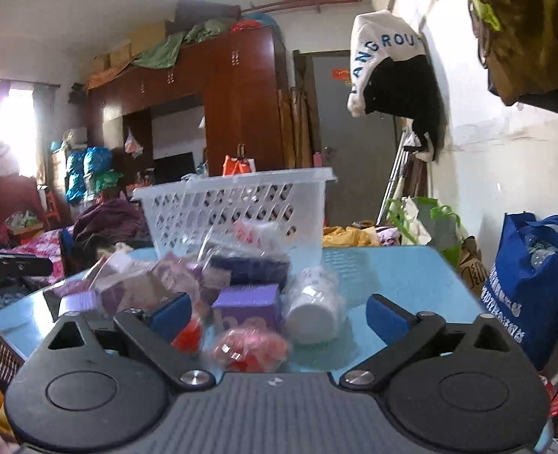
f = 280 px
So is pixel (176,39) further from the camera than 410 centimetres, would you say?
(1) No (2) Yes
1
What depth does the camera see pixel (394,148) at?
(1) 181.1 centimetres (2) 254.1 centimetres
2
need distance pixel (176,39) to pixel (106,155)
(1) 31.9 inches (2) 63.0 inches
2
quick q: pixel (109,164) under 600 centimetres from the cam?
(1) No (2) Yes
2
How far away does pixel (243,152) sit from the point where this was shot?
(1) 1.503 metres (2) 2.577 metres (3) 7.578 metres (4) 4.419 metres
2
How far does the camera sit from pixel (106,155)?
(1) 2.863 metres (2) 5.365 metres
1
